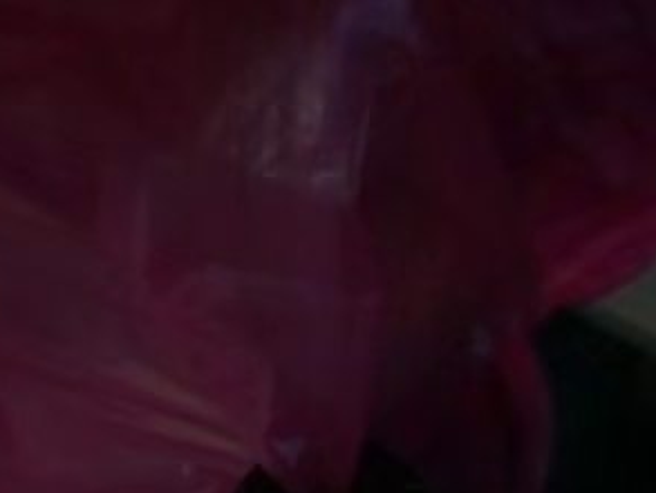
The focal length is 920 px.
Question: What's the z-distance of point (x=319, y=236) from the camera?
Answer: It's roughly 3.9 in from the lens.

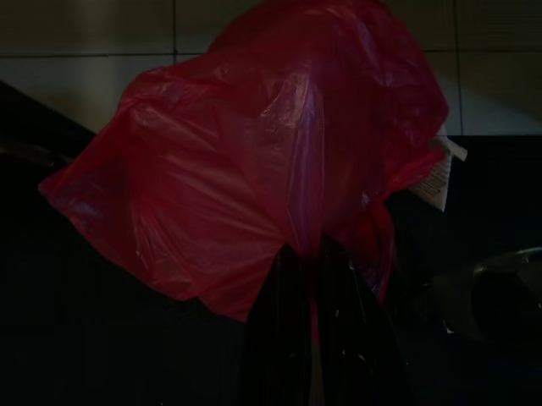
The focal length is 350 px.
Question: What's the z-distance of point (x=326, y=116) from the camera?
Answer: It's roughly 4.1 in from the lens.

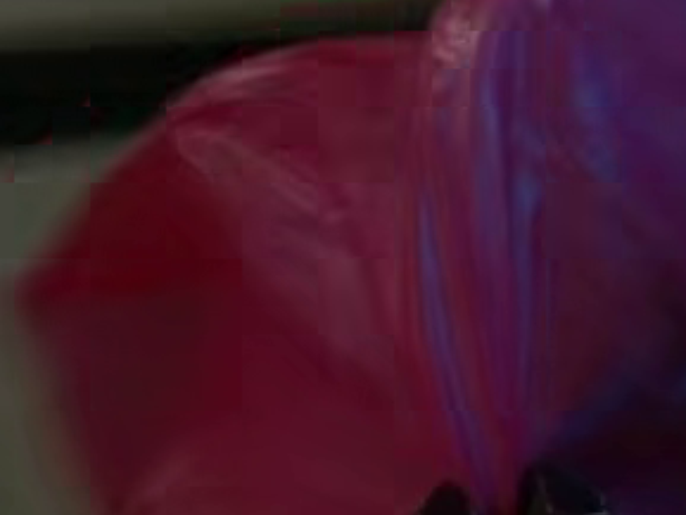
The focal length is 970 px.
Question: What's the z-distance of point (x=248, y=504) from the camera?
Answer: It's roughly 5.3 in from the lens.

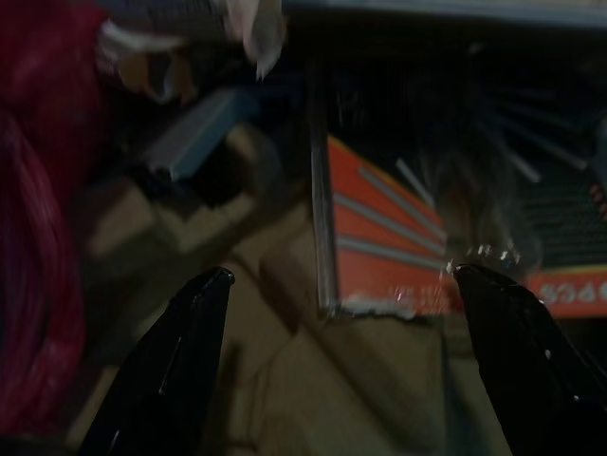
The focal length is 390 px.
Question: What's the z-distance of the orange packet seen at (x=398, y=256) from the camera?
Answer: It's roughly 5.1 in from the lens.

